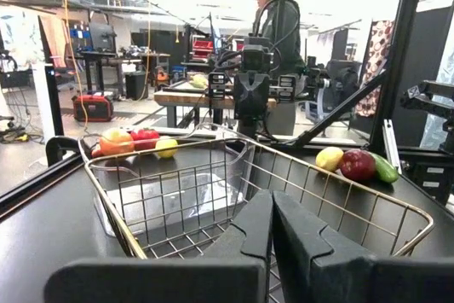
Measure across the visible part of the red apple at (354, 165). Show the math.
Actual span: about 7.1 cm
Opposite edges: (340, 165), (375, 165)
Span in the image = 375 - 340 = 35 px
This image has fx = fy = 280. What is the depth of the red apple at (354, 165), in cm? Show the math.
Depth = focal length * actual span / span in the image = 280 * 7.1 / 35 = 56.8 cm
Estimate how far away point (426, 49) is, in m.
3.101
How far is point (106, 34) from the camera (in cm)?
424.5
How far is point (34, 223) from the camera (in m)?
0.391
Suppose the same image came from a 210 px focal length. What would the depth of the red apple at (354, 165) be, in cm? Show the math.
Depth = focal length * actual span / span in the image = 210 * 7.1 / 35 = 42.6 cm
